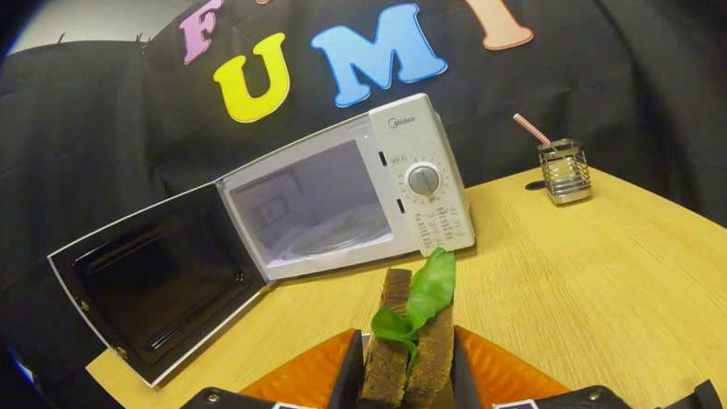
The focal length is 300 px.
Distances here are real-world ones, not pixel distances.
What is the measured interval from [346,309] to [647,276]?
35.2 cm

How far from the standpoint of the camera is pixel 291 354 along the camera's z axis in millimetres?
311

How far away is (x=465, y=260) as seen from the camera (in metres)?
0.375

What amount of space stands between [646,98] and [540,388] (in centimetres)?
90.0

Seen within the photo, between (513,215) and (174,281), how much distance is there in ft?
1.849

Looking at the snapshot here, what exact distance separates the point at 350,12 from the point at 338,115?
0.385 meters

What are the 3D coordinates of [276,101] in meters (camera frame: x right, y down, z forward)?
(-0.290, -0.379, 0.893)

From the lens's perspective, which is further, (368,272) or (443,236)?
(368,272)

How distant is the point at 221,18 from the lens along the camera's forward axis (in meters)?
0.876

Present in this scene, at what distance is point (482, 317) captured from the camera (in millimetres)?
248

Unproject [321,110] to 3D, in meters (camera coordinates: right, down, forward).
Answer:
(-0.132, -0.320, 0.855)

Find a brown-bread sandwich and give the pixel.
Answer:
(405, 350)

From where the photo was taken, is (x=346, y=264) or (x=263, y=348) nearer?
(x=263, y=348)

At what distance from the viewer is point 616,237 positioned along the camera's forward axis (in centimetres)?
25.3

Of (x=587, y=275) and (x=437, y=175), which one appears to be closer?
(x=587, y=275)

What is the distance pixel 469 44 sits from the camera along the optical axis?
0.659 m

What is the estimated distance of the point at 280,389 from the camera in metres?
0.084

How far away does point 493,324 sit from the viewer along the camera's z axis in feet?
0.766

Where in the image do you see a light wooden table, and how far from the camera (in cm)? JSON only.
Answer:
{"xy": [636, 277], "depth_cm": 18.2}
